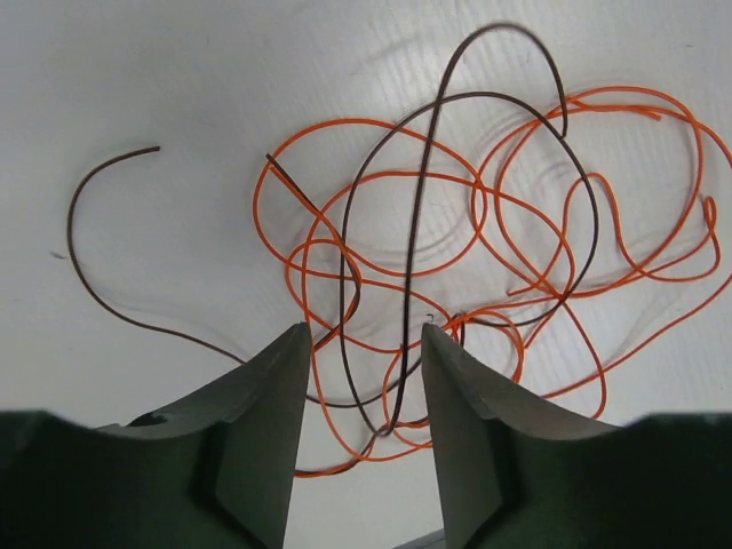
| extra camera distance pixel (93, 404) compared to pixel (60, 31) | 0.073 metres |
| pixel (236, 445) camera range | 0.073 metres |
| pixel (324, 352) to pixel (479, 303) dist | 0.085 metres |
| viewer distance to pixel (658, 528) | 0.034 metres |
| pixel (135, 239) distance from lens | 0.206 metres |
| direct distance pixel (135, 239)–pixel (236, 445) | 0.165 metres |
